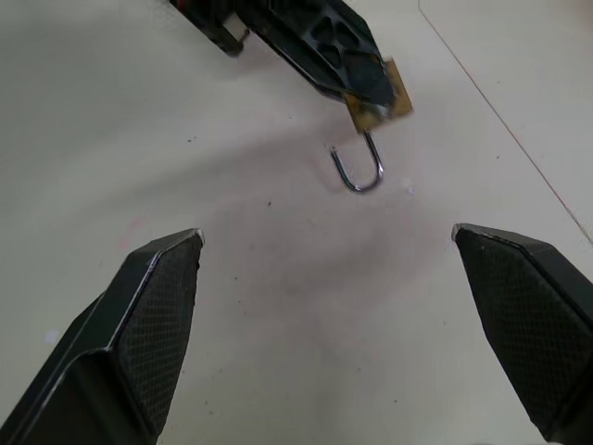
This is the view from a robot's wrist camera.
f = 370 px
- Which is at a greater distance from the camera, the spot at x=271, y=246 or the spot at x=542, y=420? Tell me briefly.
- I'd go with the spot at x=271, y=246.
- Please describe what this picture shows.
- The picture shows two dark gripper jaws above a pale, speckled surface, with a brass-coloured padlock with an open shackle partly covered by a black object near the top.
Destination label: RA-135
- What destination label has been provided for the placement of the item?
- The destination label provided is RA-135.
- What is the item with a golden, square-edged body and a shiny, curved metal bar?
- An open padlock.
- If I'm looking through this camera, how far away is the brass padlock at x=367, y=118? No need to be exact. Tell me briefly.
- It's 0.15 m away.
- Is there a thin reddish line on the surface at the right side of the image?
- Yes, there is.
